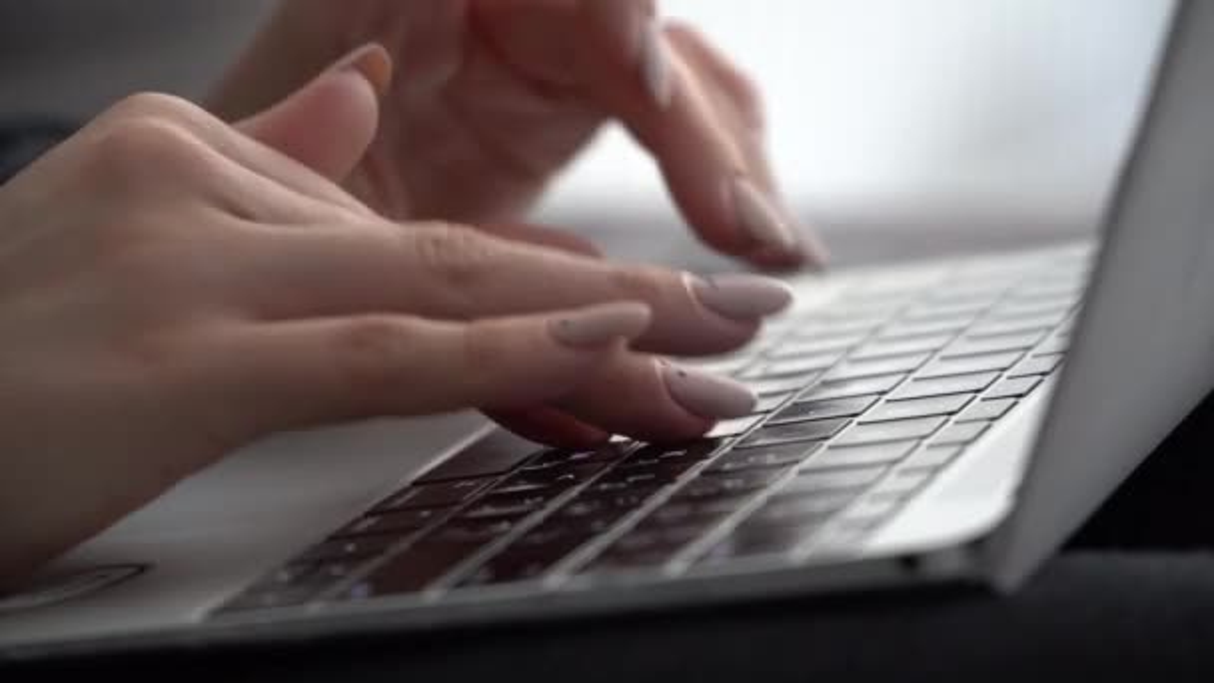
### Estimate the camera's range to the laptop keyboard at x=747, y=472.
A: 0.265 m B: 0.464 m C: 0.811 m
B

